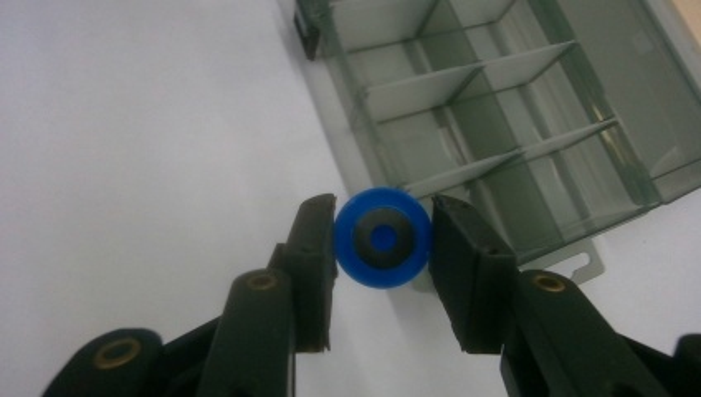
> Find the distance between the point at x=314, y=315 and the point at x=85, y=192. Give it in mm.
Approximately 155 mm.
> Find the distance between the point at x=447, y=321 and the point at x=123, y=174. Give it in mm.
Approximately 178 mm.
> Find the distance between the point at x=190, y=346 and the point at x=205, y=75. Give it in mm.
Approximately 168 mm.
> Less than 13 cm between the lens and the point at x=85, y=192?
No
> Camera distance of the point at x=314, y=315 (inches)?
I'd say 2.8 in.
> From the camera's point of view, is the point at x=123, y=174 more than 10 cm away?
Yes
